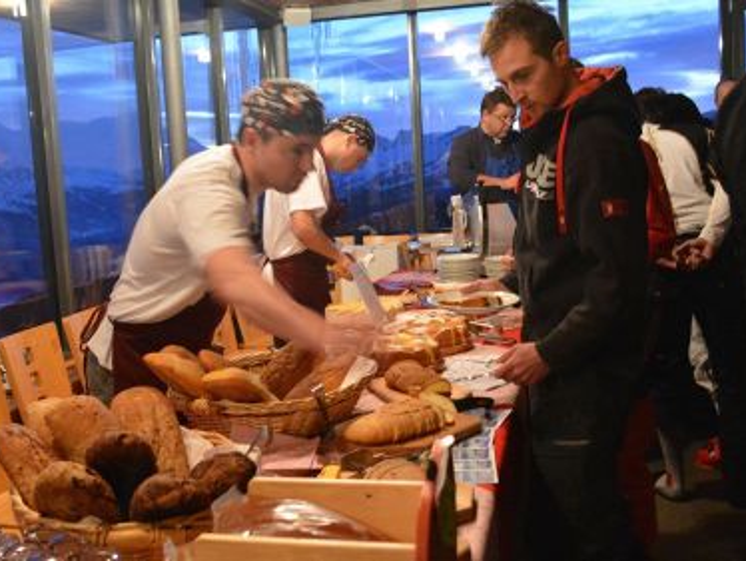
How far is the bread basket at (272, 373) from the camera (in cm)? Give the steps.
Opposite edges: (171, 390), (362, 393)
Physical size ~ 34.5 cm
Apparent size = sqrt((362 - 171)**2 + (393 - 390)**2) = 191 px
Focal length ~ 900 px
Distance = focal length * physical size / apparent size = 900 * 34.5 / 191 = 162.6 cm
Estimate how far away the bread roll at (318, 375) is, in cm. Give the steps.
Opposite edges: (284, 398), (357, 356)
Physical size ~ 16.4 cm
Apparent size = sqrt((357 - 284)**2 + (398 - 356)**2) = 84 px
Distance = focal length * physical size / apparent size = 900 * 16.4 / 84 = 175.7 cm
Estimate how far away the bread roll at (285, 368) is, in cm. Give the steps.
Opposite edges: (271, 391), (311, 352)
Physical size ~ 11.1 cm
Apparent size = sqrt((311 - 271)**2 + (391 - 352)**2) = 56 px
Distance = focal length * physical size / apparent size = 900 * 11.1 / 56 = 178.4 cm
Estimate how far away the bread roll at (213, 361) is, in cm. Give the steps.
Opposite edges: (198, 360), (225, 360)
Physical size ~ 5.4 cm
Apparent size = 225 - 198 = 27 px
Distance = focal length * physical size / apparent size = 900 * 5.4 / 27 = 180.0 cm
